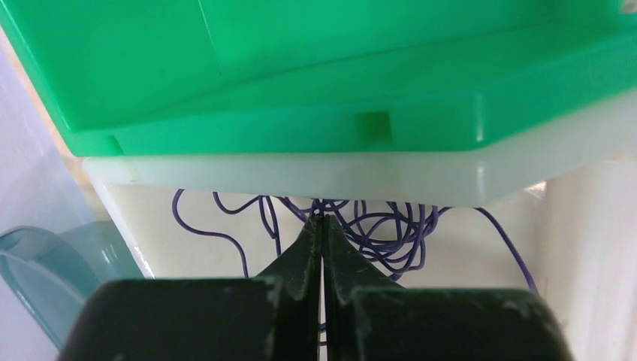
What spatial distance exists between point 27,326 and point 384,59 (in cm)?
46.9

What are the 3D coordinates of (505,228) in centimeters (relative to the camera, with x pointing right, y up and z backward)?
(7.4, -1.9, -13.2)

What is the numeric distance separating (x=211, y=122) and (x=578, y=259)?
100 mm

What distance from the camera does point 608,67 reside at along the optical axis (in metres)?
0.056

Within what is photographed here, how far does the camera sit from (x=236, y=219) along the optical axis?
0.174 meters

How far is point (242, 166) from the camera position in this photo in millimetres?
79

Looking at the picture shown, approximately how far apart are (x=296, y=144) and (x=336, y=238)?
0.165 ft

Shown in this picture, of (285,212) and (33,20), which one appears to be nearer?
(33,20)

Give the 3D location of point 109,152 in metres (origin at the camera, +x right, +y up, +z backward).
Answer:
(-0.072, 0.009, -0.108)

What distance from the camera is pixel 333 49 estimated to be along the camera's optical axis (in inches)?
5.24

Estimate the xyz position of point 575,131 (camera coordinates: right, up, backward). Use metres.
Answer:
(0.045, 0.009, -0.058)

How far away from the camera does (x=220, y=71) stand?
0.165 metres

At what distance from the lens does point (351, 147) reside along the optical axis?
0.203 ft

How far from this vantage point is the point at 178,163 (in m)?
0.091

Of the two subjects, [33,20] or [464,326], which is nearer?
[464,326]

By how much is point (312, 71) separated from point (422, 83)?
7.0cm

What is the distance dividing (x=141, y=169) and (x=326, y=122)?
7.3 cm

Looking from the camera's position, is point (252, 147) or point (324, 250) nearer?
point (252, 147)

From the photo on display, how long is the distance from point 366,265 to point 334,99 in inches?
1.84

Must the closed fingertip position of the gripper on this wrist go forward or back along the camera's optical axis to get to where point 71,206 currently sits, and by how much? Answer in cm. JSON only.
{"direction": "forward", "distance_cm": 21.5}

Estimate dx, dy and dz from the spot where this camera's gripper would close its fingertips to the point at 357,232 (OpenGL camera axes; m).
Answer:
(0.017, -0.007, -0.017)

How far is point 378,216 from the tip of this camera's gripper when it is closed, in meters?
0.029

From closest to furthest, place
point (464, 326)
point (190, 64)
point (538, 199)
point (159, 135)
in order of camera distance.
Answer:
1. point (464, 326)
2. point (159, 135)
3. point (538, 199)
4. point (190, 64)

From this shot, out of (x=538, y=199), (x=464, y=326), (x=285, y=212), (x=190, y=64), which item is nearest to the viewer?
(x=464, y=326)

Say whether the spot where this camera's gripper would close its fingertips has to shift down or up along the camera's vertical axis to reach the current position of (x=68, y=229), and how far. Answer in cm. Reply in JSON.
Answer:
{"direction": "down", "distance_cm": 3.7}

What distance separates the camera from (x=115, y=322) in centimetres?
3.1

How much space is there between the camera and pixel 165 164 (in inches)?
3.74
